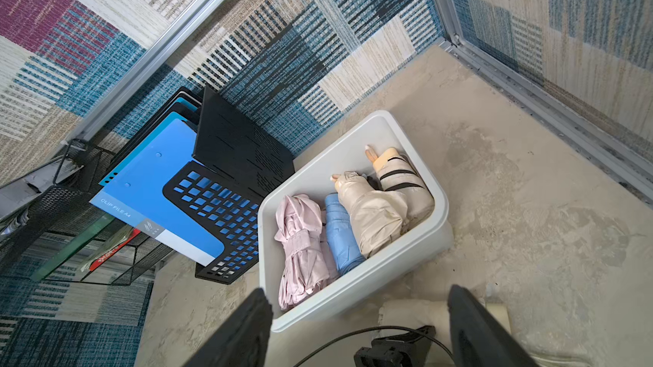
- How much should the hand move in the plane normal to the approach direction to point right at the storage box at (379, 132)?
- right: 33 millimeters; down: 77 millimeters
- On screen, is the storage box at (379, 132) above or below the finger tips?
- above
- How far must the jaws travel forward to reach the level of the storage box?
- 362 millimeters
